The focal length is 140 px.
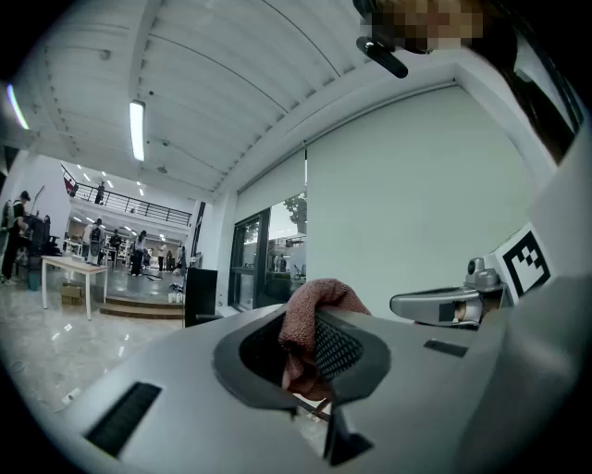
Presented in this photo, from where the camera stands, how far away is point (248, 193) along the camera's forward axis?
7.839ft

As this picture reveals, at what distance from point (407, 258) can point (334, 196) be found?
2.392 ft

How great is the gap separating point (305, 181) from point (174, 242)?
5.603 meters

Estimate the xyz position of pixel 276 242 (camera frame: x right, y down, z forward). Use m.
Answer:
(-0.253, 0.084, 1.710)

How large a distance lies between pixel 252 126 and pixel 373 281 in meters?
2.268

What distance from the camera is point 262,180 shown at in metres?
2.120

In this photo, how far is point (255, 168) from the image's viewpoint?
6.748 ft

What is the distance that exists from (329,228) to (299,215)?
17.73 inches

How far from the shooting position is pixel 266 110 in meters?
1.380

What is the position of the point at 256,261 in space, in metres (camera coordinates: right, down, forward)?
(-0.543, 0.357, 1.842)

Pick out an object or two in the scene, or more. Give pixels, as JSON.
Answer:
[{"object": "cloth", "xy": [310, 315]}]

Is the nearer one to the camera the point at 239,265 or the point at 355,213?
the point at 355,213

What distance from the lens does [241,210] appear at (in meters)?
2.440

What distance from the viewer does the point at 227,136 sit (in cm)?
172.6

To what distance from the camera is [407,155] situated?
762 millimetres

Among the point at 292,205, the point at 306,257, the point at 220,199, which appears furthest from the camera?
the point at 220,199

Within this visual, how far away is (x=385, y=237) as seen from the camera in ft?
2.659

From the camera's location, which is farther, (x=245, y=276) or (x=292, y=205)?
(x=245, y=276)
